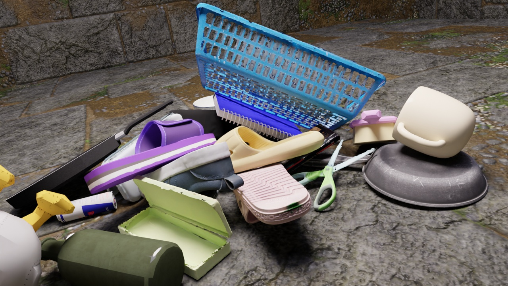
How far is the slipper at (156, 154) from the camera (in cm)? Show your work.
Opposite edges: (84, 179), (202, 126)
Real span across the view ~ 22.9 cm
Apparent span = sqrt((202 - 84)**2 + (179 - 126)**2) = 129 px
Focal length ~ 360 px
Distance = focal length * real span / apparent span = 360 * 22.9 / 129 = 63.9 cm
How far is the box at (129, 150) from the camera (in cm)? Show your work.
Opposite edges: (172, 112), (126, 200)
Real span across the view ~ 19.5 cm
Apparent span = sqrt((172 - 126)**2 + (200 - 112)**2) = 99 px
Distance = focal length * real span / apparent span = 360 * 19.5 / 99 = 70.9 cm
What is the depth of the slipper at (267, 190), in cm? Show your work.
Opposite edges: (233, 193), (309, 194)
Real span across the view ~ 11.4 cm
Apparent span = sqrt((309 - 233)**2 + (194 - 193)**2) = 76 px
Distance = focal length * real span / apparent span = 360 * 11.4 / 76 = 54.0 cm
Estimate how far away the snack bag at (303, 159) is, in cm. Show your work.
Opposite edges: (284, 167), (336, 133)
Real span across the view ~ 11.9 cm
Apparent span = sqrt((336 - 284)**2 + (167 - 133)**2) = 62 px
Distance = focal length * real span / apparent span = 360 * 11.9 / 62 = 69.1 cm
